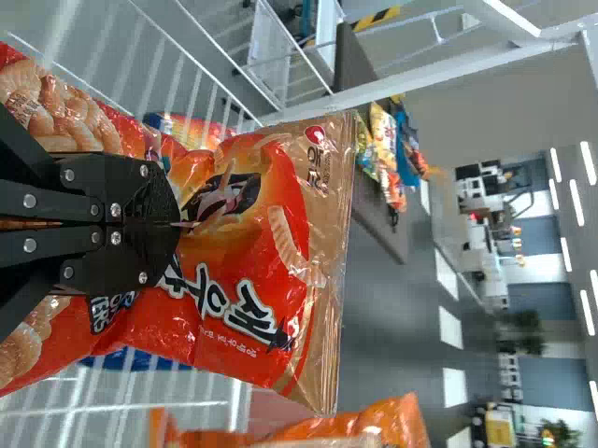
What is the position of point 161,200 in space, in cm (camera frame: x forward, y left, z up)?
(14.6, 5.6, 0.9)

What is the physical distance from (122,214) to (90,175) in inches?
0.72

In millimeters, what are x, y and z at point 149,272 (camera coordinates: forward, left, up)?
(140, 59, -19)

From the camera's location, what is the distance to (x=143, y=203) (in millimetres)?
137

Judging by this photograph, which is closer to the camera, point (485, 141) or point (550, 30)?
point (550, 30)

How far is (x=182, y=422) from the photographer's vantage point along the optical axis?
0.31 meters

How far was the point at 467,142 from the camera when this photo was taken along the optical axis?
2.11 m

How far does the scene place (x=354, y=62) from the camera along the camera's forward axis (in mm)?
1420

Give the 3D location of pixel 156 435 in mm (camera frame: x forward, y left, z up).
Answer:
(297, 119, -174)

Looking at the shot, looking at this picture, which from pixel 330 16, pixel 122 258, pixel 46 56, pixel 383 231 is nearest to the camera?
pixel 122 258

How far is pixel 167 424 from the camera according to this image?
0.990 ft

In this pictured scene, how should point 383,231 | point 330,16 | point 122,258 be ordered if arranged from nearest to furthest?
point 122,258
point 383,231
point 330,16

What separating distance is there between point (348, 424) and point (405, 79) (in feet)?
1.13

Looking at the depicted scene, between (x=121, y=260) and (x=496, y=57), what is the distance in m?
0.39

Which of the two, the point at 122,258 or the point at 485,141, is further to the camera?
the point at 485,141

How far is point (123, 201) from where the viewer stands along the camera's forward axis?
12.7 centimetres

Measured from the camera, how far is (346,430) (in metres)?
0.27

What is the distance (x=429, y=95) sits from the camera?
1860mm

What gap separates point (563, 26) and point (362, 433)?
0.39m

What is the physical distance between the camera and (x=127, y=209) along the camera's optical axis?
130 millimetres

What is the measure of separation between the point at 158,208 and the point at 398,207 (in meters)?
1.40

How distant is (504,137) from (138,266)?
227.4cm

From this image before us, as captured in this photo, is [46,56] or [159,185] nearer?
[159,185]
